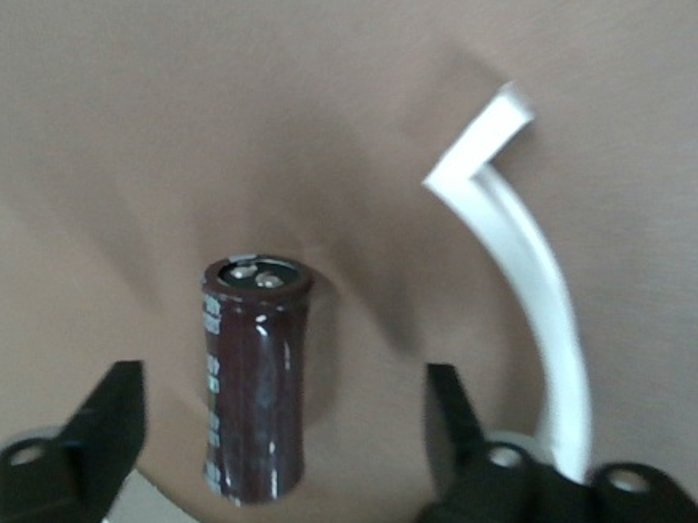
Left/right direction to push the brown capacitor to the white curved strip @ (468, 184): right.
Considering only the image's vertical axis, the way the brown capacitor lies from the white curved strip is down.
